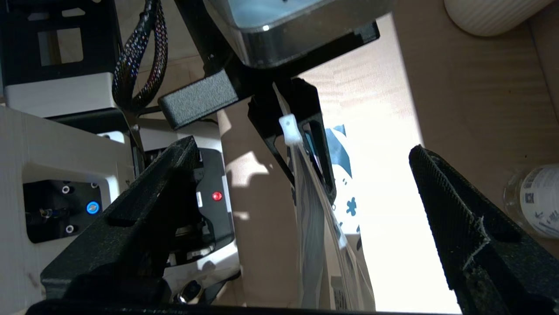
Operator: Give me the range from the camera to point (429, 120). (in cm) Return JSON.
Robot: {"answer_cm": 30.0}
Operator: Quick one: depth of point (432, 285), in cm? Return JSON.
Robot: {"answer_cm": 27.7}
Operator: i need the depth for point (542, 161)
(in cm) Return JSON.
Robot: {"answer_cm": 29.6}
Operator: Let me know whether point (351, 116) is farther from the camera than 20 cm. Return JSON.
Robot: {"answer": true}
